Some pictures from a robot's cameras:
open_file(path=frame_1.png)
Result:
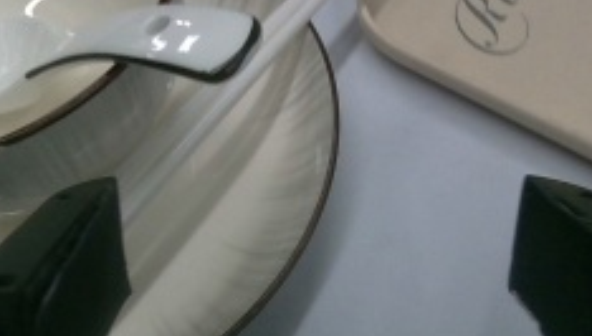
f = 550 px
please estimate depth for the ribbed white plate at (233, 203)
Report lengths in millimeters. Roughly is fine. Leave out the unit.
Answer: 175
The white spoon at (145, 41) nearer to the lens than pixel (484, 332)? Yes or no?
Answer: Yes.
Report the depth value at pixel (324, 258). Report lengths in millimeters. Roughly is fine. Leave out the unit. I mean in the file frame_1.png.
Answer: 175
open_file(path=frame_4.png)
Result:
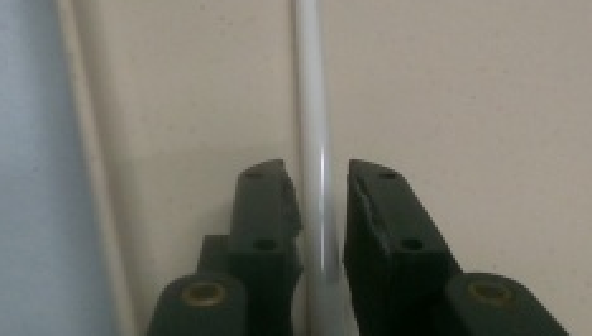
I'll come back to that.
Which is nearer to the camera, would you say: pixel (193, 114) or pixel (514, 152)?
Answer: pixel (193, 114)
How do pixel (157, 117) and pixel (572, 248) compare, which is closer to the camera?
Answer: pixel (157, 117)
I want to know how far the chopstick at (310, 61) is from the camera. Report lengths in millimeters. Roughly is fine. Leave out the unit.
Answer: 128
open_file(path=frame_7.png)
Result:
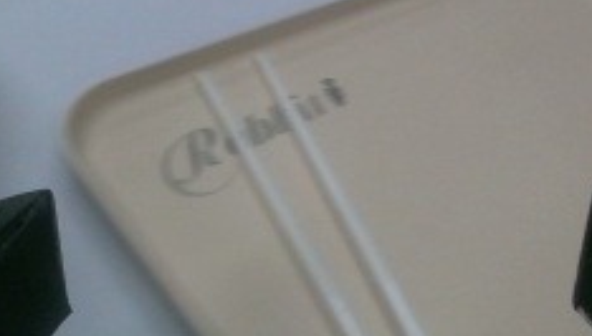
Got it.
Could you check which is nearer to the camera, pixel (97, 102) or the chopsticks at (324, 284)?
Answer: chopsticks at (324, 284)
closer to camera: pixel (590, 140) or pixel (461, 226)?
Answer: pixel (461, 226)
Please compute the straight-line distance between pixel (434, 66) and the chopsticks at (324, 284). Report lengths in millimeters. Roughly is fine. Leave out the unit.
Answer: 152
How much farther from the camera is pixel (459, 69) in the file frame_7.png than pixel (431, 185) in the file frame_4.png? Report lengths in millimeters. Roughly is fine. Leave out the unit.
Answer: 165
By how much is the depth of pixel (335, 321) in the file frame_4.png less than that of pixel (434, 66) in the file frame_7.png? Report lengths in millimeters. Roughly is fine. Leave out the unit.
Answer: 199
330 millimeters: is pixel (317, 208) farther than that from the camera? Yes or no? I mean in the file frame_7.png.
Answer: No.
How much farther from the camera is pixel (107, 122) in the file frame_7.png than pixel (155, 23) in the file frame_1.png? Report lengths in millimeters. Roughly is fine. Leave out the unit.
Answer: 114
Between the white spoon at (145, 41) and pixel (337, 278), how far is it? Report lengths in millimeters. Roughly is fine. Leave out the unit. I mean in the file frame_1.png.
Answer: 97
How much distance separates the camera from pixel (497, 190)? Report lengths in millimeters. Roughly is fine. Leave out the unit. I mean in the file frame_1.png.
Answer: 191
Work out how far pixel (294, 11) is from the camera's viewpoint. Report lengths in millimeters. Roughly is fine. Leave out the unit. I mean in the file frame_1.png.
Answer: 188
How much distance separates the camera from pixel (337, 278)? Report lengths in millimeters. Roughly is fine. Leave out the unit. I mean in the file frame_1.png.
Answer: 171
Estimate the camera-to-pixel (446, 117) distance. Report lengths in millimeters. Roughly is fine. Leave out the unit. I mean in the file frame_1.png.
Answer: 205
